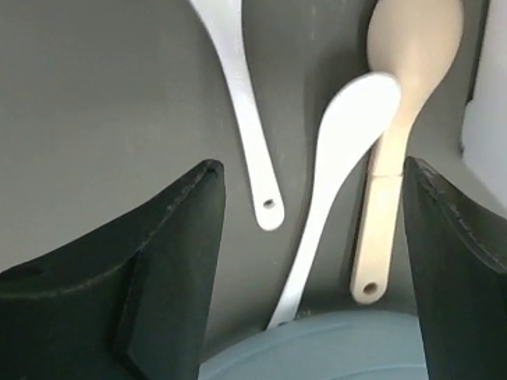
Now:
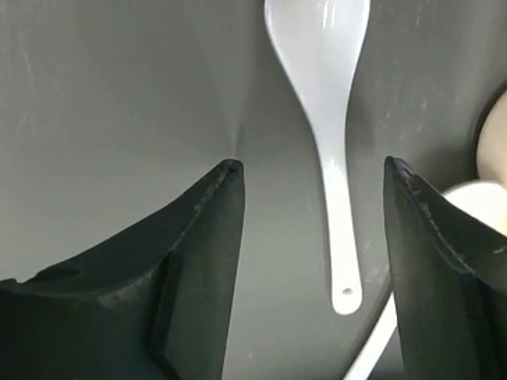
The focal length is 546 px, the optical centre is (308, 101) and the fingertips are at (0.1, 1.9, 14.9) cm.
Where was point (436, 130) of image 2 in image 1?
[328, 33]
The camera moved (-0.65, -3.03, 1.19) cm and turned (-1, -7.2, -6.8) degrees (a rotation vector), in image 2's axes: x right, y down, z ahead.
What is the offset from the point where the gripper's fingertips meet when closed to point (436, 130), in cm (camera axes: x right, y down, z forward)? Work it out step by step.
Same point in image 1: (328, 33)
Lens distortion: small
With the camera's turn undone = (328, 33) rotated by (1, 7.2, 6.8) degrees = (406, 29)
Disparity in y = 29 - 130 = -101 px
Pixels from centre = 29 - 101 = -72 px
Depth = (focal length * move down - pixels from centre * move ahead) / disparity = (546 * (-3.03) - (-72) * 1.19) / (-101) = (-1654.38 - (-85.68)) / (-101) = -1568.7 / (-101) = 15.5 cm
Right of the camera = (x - centre x) * depth / focal length = (436 - 308) * 15.5 / 546 = 3.6 cm
Down from the camera = (y - centre y) * depth / focal length = (130 - 101) * 15.5 / 546 = 0.8 cm
Offset = (right, down, depth) - fingertips = (3.6, 0.8, 15.5) - (0.1, 1.9, 14.9) = (3.5, -1.1, 0.6) cm
Is that point where the fingertips would close? maybe
